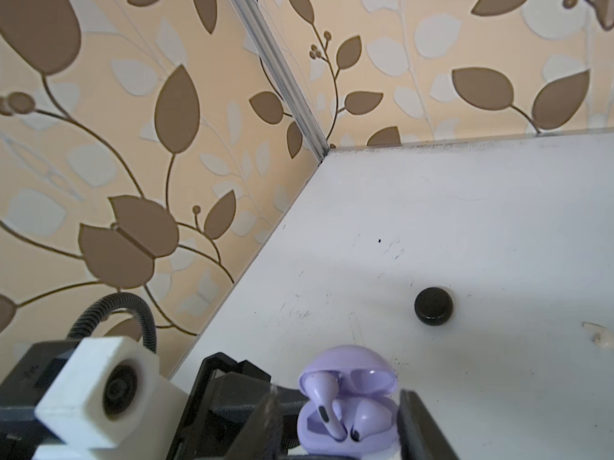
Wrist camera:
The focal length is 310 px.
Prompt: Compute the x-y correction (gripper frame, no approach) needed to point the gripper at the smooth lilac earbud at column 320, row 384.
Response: Left 0.7 cm and down 3.5 cm.

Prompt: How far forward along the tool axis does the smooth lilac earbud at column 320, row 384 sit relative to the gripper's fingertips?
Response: Roughly 3.6 cm.

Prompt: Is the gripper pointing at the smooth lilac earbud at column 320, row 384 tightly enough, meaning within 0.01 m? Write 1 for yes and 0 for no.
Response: 0

